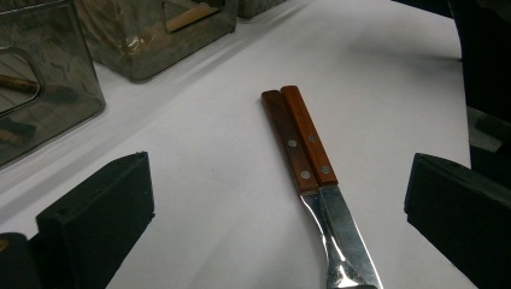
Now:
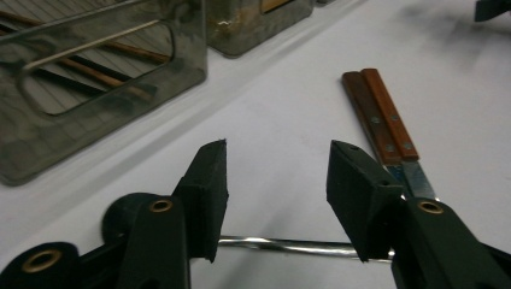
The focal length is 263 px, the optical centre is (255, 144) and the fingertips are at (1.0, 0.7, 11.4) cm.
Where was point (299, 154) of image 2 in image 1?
[207, 192]
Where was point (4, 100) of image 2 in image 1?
out of view
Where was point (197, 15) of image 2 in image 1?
[65, 39]
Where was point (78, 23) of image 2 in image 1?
out of view
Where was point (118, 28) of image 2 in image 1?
out of view
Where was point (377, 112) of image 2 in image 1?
[295, 134]
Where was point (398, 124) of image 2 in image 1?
[316, 146]
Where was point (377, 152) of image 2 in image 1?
[295, 180]
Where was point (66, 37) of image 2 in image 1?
out of view
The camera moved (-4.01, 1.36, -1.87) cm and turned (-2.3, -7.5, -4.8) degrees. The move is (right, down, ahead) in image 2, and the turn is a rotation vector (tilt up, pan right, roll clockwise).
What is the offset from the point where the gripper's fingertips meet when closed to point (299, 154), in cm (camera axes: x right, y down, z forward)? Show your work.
Match in image 1: (207, 192)
Lens distortion: small
With the camera's turn undone = (207, 192) rotated by (2.3, 7.5, 4.8) degrees = (239, 178)
Shift in x = 239 - 299 = -60 px
Pixels from centre = 239 - 255 = -16 px
Depth = (focal length * move right - pixels from centre * move ahead) / shift = (263 * (-4.01) - (-16) * (-1.87)) / (-60) = (-1054.63 - 29.92) / (-60) = -1084.55 / (-60) = 18.1 cm
Right of the camera = (x - centre x) * depth / focal length = (299 - 255) * 18.1 / 263 = 3.0 cm
Down from the camera = (y - centre y) * depth / focal length = (154 - 144) * 18.1 / 263 = 0.7 cm
Offset = (right, down, depth) - fingertips = (3.0, 0.7, 18.1) - (1.0, 0.7, 11.4) = (2.0, 0.0, 6.7) cm
Between the fingers? no
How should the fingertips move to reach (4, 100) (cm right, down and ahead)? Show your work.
Match in image 1: out of view, so can't triangulate
Depth ~ 11.6 cm
Right of the camera = (x - centre x) * depth / focal length = (4 - 255) * 11.6 / 263 = -11.1 cm
Down from the camera = (y - centre y) * depth / focal length = (100 - 144) * 11.6 / 263 = -1.9 cm
Offset = (right, down, depth) - fingertips = (-11.1, -1.9, 11.6) - (1.0, 0.7, 11.4) = (-12.1, -2.6, 0.2) cm
Between the fingers? no
